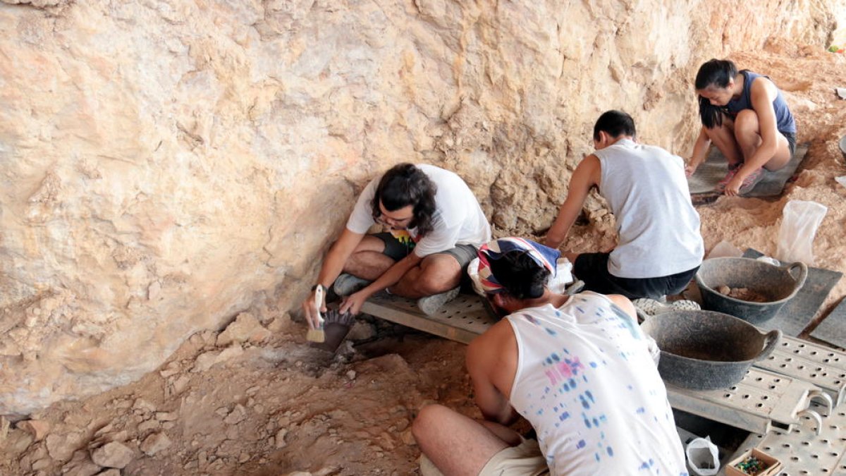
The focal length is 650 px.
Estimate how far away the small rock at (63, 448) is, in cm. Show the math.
Edge pixels: (45, 442), (81, 442)
True span ≈ 13.9 cm
Span in pixels = 81 - 45 = 36 px
Distance = focal length · true span / span in pixels = 650 · 13.9 / 36 = 251.0 cm
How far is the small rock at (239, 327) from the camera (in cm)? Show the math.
Edge pixels: (216, 338), (270, 332)
True span ≈ 24.8 cm
Span in pixels = √((270 - 216)² + (338 - 332)²) = 54 px
Distance = focal length · true span / span in pixels = 650 · 24.8 / 54 = 298.5 cm
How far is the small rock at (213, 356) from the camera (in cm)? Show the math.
Edge pixels: (190, 371), (242, 347)
True span ≈ 25.0 cm
Span in pixels = √((242 - 190)² + (371 - 347)²) = 57 px
Distance = focal length · true span / span in pixels = 650 · 25.0 / 57 = 285.1 cm
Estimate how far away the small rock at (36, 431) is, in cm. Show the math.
Edge pixels: (16, 425), (49, 425)
True span ≈ 12.7 cm
Span in pixels = 49 - 16 = 33 px
Distance = focal length · true span / span in pixels = 650 · 12.7 / 33 = 250.2 cm
